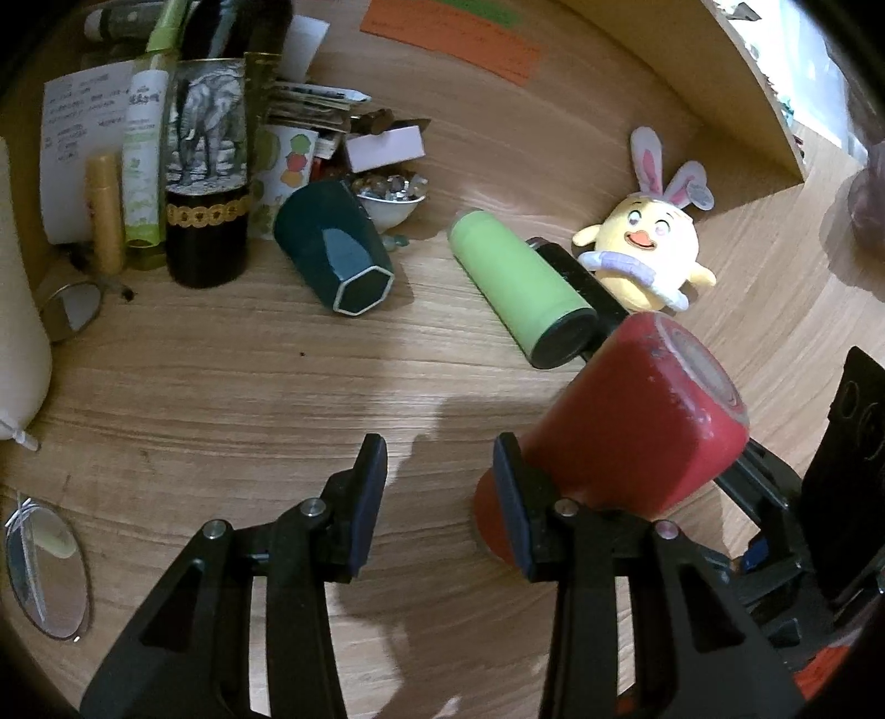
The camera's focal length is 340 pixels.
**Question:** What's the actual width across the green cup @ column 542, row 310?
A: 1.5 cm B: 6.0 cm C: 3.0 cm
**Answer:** B

